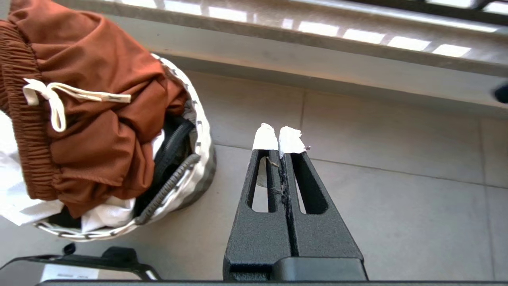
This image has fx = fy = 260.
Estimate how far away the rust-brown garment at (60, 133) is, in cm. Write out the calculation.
True size ≈ 29.4 cm
Edge pixels: (32, 198), (111, 21)
Size in the image = √((111 - 32)² + (198 - 21)²) = 194 px
Depth = focal length · true size / size in the image = 260 · 29.4 / 194 = 39.4 cm
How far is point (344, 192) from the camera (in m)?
0.793
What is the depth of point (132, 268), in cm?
50.7
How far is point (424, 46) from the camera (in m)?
0.606
